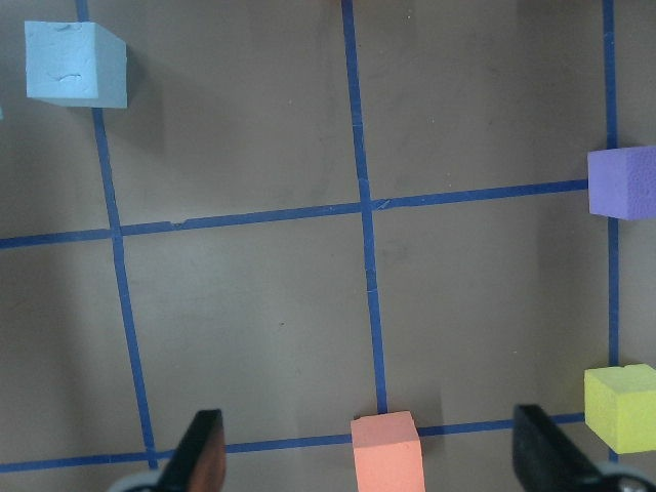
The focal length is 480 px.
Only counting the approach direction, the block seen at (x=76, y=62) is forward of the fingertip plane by 24 centimetres.
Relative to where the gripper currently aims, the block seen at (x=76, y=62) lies 22 centimetres to the left and 18 centimetres up.
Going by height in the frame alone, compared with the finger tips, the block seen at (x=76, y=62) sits higher.
